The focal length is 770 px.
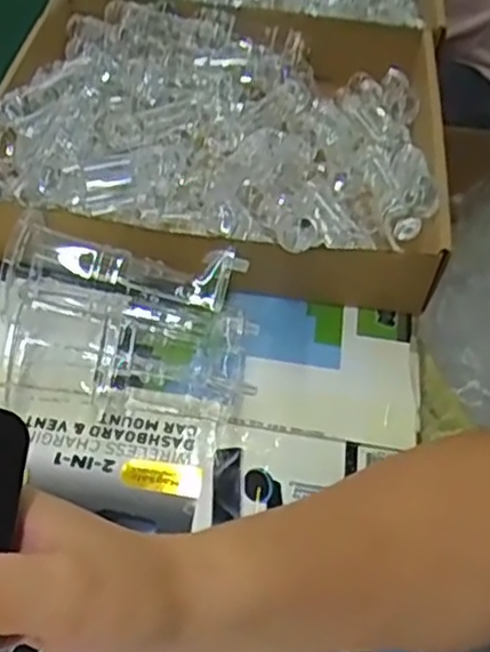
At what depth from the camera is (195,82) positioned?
2.006 ft

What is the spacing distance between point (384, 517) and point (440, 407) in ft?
1.092

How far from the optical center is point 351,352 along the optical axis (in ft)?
1.577

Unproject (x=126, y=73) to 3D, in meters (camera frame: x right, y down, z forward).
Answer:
(-0.088, -0.186, 0.577)

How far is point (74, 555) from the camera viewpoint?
21.1 centimetres

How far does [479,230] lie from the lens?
2.681 feet

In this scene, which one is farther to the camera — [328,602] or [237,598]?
[328,602]

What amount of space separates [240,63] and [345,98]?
0.088m

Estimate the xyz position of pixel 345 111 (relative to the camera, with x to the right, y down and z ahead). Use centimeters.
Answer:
(7.9, -16.9, 62.4)

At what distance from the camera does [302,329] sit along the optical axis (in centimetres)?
48.9

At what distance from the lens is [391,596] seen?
0.989ft

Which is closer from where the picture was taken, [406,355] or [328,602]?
[328,602]

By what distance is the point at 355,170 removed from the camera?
1.764ft

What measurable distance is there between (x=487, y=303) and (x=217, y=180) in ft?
1.139

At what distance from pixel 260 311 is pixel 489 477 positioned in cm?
19.0

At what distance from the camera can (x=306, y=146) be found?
55.5 cm

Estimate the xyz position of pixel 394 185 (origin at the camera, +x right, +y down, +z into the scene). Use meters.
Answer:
(0.101, -0.095, 0.538)

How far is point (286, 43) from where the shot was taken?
2.160 feet

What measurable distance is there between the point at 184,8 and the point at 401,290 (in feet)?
1.047

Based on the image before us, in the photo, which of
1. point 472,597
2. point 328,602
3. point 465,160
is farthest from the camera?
point 465,160

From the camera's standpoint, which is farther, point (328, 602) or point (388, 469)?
point (388, 469)

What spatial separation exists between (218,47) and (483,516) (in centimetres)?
43.6

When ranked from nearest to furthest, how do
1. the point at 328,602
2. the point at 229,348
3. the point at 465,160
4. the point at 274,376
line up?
the point at 328,602, the point at 229,348, the point at 274,376, the point at 465,160
